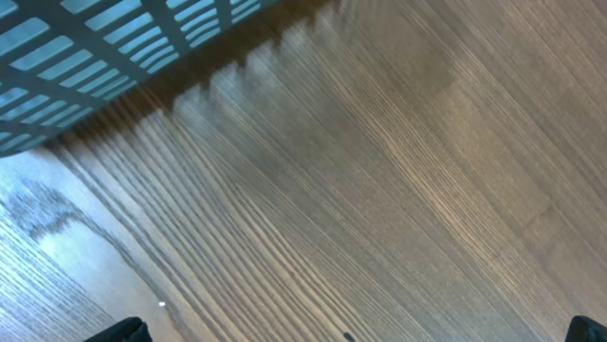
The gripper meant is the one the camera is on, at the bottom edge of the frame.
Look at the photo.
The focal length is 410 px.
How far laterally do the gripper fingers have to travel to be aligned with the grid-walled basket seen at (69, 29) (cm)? 12.7cm left.
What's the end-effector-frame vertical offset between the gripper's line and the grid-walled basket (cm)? 5.8cm up.
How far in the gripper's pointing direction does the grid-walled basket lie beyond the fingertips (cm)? 12.3cm.
